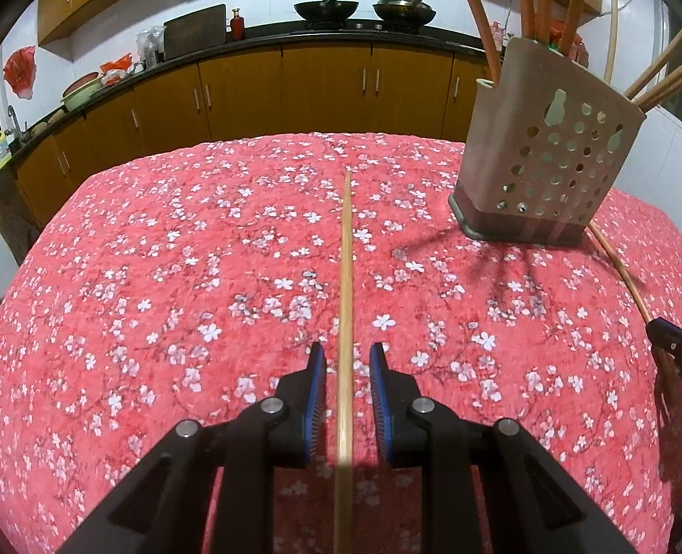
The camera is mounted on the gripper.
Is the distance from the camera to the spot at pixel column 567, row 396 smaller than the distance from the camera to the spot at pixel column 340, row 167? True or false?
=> True
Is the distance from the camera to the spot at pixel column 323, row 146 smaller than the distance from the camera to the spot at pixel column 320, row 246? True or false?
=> False
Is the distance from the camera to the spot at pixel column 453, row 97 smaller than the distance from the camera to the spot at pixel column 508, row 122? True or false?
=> False
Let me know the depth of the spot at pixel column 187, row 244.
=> 7.2 in
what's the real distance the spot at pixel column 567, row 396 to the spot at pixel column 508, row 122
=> 6.2 in
